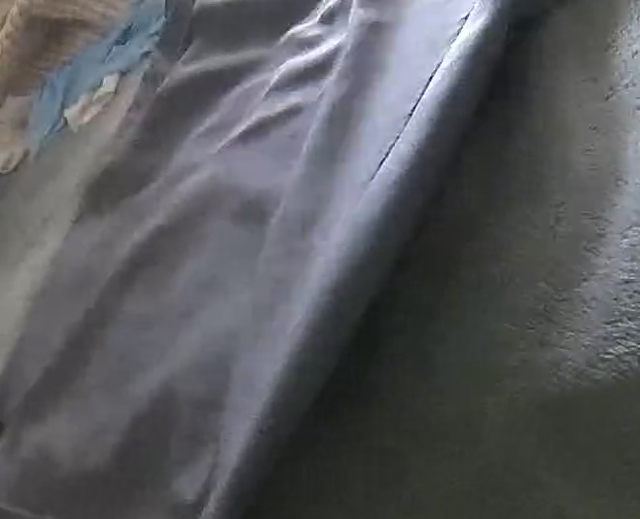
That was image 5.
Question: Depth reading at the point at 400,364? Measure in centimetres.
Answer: 17.4 cm.

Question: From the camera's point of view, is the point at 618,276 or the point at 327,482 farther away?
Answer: The point at 327,482.

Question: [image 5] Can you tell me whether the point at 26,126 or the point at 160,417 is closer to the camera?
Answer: The point at 160,417.

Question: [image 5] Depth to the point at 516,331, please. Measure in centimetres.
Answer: 15.7 cm.

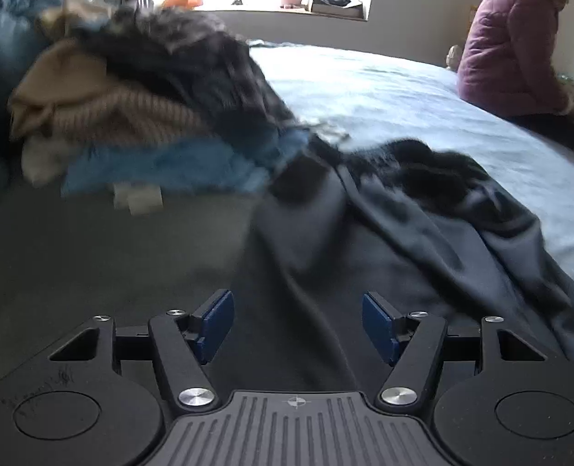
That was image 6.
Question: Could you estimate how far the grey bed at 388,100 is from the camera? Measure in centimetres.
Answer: 81.4 cm.

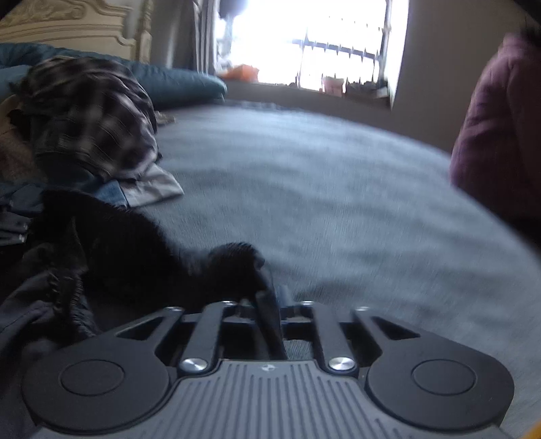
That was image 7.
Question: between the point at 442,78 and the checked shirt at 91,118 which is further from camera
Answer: The point at 442,78.

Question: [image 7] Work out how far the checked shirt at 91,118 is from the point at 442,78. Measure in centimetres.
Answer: 211.3 cm.

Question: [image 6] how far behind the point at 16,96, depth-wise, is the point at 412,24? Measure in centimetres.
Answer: 146.3 cm.

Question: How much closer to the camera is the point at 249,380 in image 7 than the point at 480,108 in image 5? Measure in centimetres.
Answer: 15.1 cm.

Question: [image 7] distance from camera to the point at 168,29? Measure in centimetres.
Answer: 135.1 cm.

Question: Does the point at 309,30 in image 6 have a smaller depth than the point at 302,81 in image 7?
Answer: Yes.

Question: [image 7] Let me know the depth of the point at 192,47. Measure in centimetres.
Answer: 151.2 cm.

